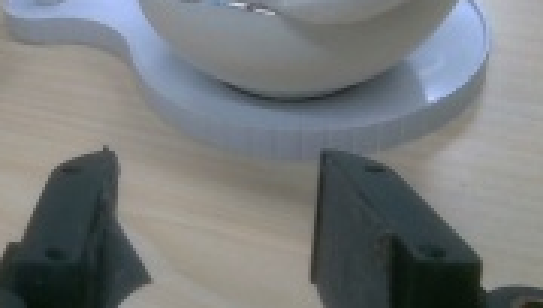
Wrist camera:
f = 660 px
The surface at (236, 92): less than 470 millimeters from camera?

yes

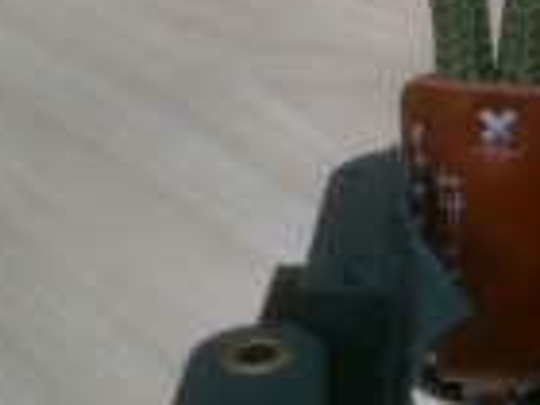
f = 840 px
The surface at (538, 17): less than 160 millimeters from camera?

yes

